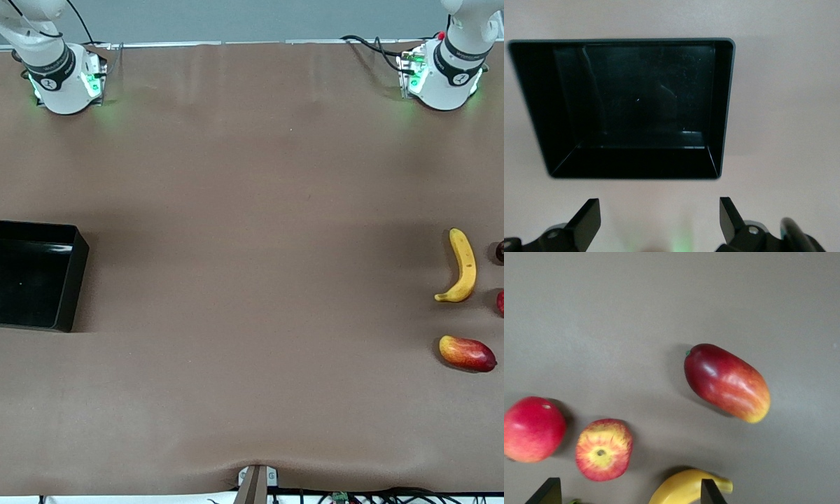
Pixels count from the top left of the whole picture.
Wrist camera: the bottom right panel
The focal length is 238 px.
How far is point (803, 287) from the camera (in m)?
0.312
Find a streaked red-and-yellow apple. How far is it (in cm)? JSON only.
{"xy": [603, 449], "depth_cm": 26.8}
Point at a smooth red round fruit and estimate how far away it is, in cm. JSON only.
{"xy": [531, 430], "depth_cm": 26.3}
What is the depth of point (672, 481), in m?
0.313
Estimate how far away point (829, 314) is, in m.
0.315
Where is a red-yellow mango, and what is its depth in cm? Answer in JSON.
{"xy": [727, 382], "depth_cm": 26.8}
